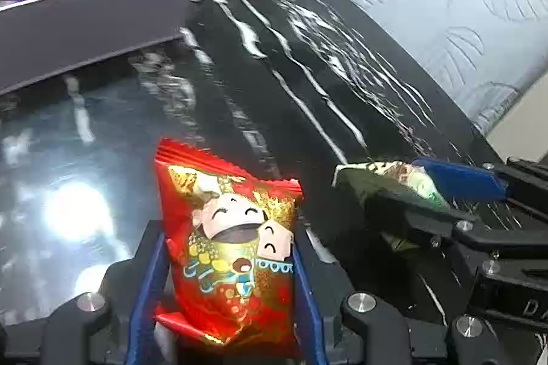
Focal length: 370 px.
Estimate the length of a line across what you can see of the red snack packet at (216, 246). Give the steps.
True size: about 3.6 cm
Edge pixels: (166, 244), (291, 250)
Size in the image = sqrt((291 - 166)^2 + (250 - 244)^2) = 125 px
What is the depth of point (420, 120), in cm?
30.1
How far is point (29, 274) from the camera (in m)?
0.142
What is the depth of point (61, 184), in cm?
17.7
